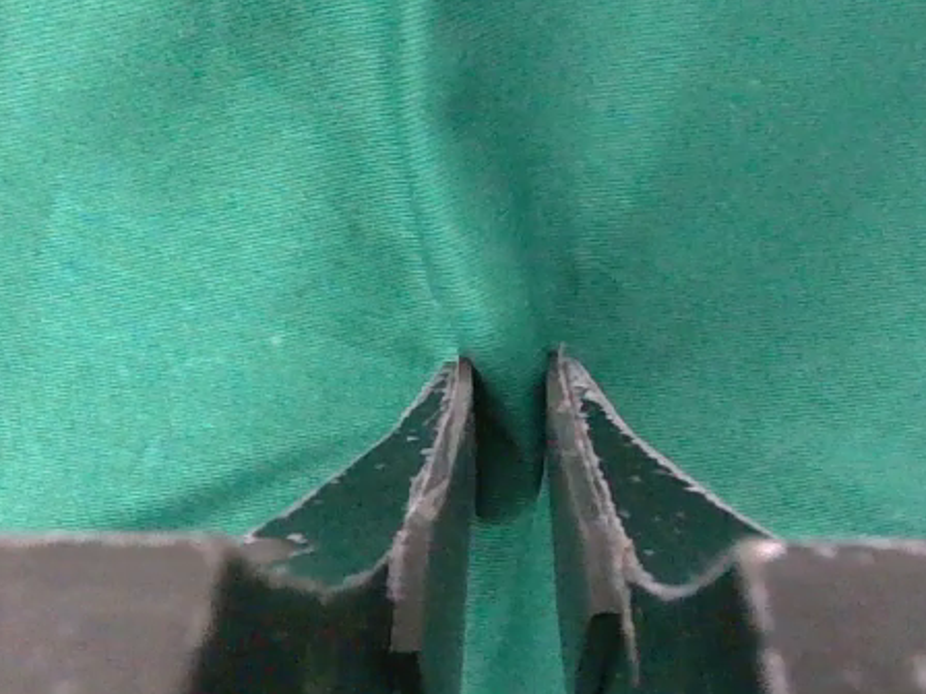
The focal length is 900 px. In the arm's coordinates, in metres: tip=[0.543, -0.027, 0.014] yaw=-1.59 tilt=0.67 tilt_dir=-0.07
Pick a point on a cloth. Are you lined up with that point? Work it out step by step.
Cloth: at (211, 98)
Spot straight below the gripper: (510, 378)
Error right in the picture ≈ -0.048 m
Error up in the picture ≈ 0.046 m
Picture right, in the arm's axes = (cos(yaw), sin(yaw)) = (cos(-1.59), sin(-1.59)) = (-0.019, -1.000)
Picture up, in the arm's axes = (-sin(yaw), cos(yaw)) = (1.000, -0.019)
Move = error right * picture right + error up * picture up = -0.048 * (-0.019, -1.000) + 0.046 * (1.000, -0.019) = (0.047, 0.047) m
Target = tip + move = (0.543, -0.027) + (0.047, 0.047) = (0.590, 0.020) m
Distance to move = sqrt(0.047^2 + 0.047^2) = 0.066 m
Lined up (within 0.02 m)? 0.066 >= 0.02, so no
